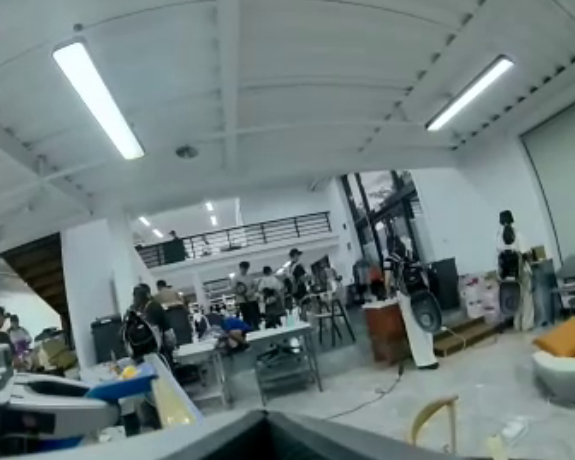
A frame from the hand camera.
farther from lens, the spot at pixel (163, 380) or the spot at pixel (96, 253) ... The spot at pixel (96, 253)
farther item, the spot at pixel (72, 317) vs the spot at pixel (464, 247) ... The spot at pixel (464, 247)
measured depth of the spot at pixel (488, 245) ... 3.81 metres
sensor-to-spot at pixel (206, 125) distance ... 2.48 metres
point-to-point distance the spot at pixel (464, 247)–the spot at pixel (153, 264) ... 5.84 metres
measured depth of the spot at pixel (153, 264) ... 4.58 metres
